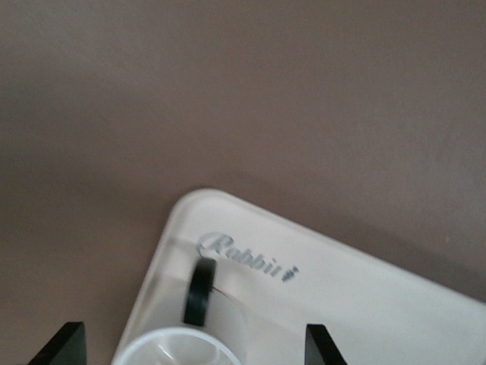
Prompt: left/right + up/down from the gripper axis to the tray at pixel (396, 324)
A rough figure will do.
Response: Move 16 centimeters to the right and 6 centimeters down.

